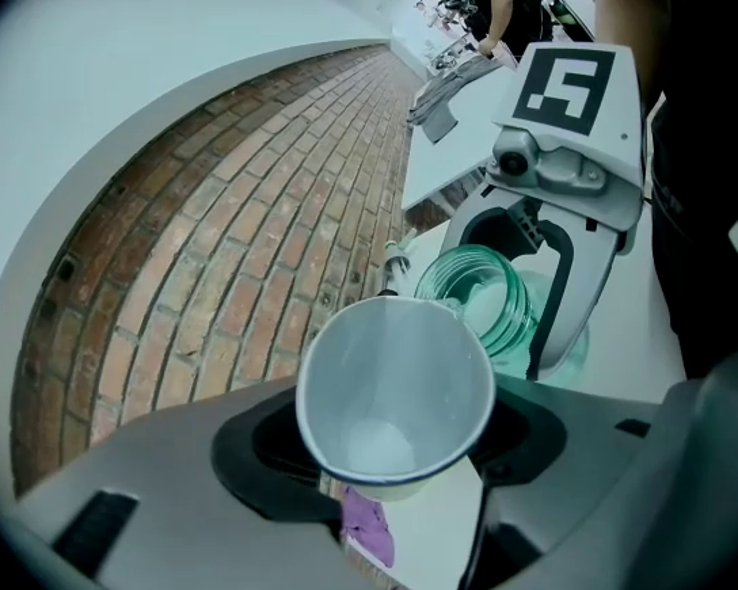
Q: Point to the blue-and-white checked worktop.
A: not in frame
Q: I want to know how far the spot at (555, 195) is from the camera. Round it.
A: 0.08m
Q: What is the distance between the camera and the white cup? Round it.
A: 0.11m
